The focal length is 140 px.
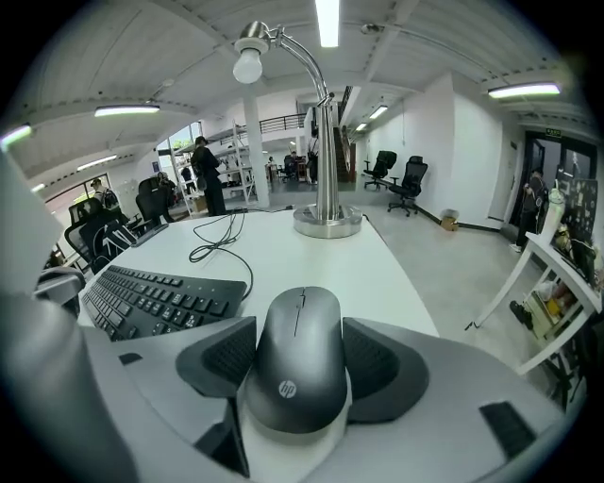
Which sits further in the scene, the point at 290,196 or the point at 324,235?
the point at 290,196

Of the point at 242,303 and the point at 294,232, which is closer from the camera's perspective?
the point at 242,303

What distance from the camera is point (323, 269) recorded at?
20.6 centimetres

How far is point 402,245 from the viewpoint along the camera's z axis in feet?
5.452

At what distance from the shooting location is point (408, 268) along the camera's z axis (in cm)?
132.5

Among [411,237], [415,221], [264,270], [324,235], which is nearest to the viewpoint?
[264,270]

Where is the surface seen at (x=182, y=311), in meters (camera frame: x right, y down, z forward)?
(-0.118, 0.065, 0.115)

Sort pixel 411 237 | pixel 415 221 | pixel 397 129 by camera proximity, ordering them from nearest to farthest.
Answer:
pixel 411 237 < pixel 415 221 < pixel 397 129

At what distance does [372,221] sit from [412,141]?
252.9 centimetres

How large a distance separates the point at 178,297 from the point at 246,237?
193 millimetres

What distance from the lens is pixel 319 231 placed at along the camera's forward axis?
10.56 inches

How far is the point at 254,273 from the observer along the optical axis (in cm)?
20.6

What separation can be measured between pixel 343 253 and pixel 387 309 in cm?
11.3

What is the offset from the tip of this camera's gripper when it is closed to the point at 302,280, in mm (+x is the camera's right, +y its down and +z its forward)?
(12, -8, 83)

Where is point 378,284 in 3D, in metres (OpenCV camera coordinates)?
(0.106, 0.049, 0.173)

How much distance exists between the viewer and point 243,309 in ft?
0.504

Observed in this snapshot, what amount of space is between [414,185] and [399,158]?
159.5 centimetres

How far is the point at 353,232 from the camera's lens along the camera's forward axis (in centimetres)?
27.3

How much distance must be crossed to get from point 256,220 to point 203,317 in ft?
0.977

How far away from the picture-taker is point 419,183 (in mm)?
2173

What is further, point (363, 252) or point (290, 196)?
point (290, 196)

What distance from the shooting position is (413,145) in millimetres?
2433

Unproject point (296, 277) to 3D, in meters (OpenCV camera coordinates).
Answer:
(-0.003, 0.042, 0.195)

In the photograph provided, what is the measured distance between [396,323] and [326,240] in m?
0.178

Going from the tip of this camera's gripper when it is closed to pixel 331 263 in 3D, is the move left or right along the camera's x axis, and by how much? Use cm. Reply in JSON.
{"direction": "right", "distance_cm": 5.7}

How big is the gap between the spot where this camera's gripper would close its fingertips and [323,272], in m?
0.104
